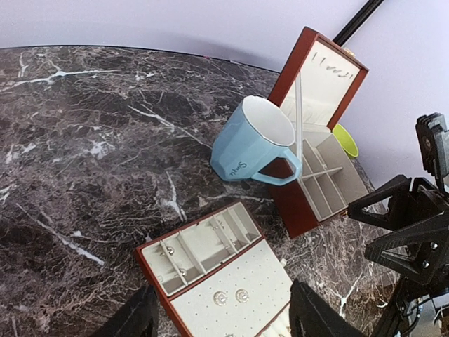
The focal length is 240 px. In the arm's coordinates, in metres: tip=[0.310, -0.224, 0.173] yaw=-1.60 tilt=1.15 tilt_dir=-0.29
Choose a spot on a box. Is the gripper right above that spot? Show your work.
Box: pixel (219, 279)
Spot straight below the gripper: (143, 311)
Error right in the image ≈ 0.074 m
Error up in the image ≈ 0.041 m
Image right, in the arm's axes = (cos(yaw), sin(yaw)) = (cos(-1.60), sin(-1.60)) = (-0.029, -1.000)
Image up, in the arm's axes = (-sin(yaw), cos(yaw)) = (1.000, -0.029)
Move = error right × image right + error up × image up = 0.074 × (-0.029, -1.000) + 0.041 × (1.000, -0.029) = (0.039, -0.075) m
Target = tip + move = (0.310, -0.224) + (0.039, -0.075) = (0.349, -0.299) m
Distance to move = √(0.039² + (-0.075)²) = 0.085 m
Lined up (within 0.02 m)? 0.085 ≥ 0.02, so no
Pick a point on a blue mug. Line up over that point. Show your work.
Blue mug: pixel (257, 135)
Spot straight below the gripper: (143, 311)
Error right in the image ≈ 0.075 m
Error up in the image ≈ 0.177 m
Image right, in the arm's axes = (cos(yaw), sin(yaw)) = (cos(-1.60), sin(-1.60)) = (-0.029, -1.000)
Image up, in the arm's axes = (-sin(yaw), cos(yaw)) = (1.000, -0.029)
Move = error right × image right + error up × image up = 0.075 × (-0.029, -1.000) + 0.177 × (1.000, -0.029) = (0.175, -0.080) m
Target = tip + move = (0.310, -0.224) + (0.175, -0.080) = (0.485, -0.304) m
Distance to move = √(0.175² + (-0.080)²) = 0.192 m
Lined up before moving (within 0.02 m)? 0.192 ≥ 0.02, so no
